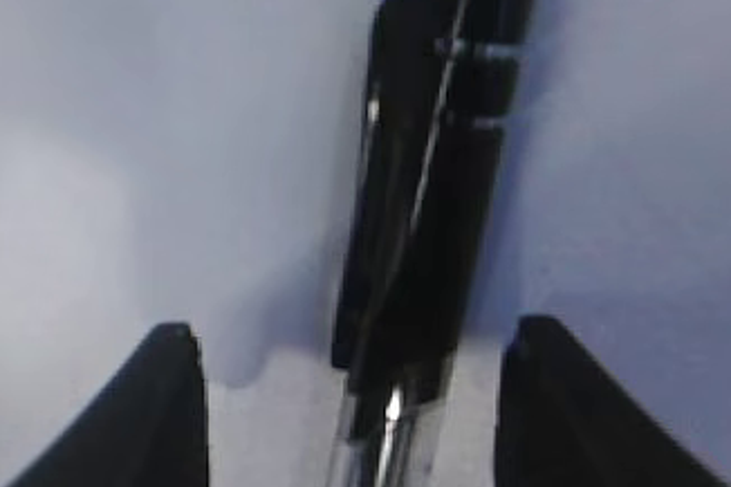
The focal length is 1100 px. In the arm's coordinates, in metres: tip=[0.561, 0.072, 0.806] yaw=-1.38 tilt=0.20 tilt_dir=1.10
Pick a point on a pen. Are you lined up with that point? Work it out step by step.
Pen: at (415, 299)
Going straight down, the gripper lands at: (344, 349)
Error right in the image ≈ 0.007 m
Error up in the image ≈ 0.007 m
Image right, in the arm's axes = (cos(yaw), sin(yaw)) = (cos(-1.38), sin(-1.38)) = (0.190, -0.982)
Image up, in the arm's axes = (-sin(yaw), cos(yaw)) = (0.982, 0.190)
Move = error right × image right + error up × image up = 0.007 × (0.190, -0.982) + 0.007 × (0.982, 0.190) = (0.008, -0.006) m
Target = tip + move = (0.561, 0.072) + (0.008, -0.006) = (0.569, 0.066) m
Distance to move = √(0.008² + (-0.006)²) = 0.010 m
Lined up (within 0.02 m)? 0.010 < 0.02, so yes
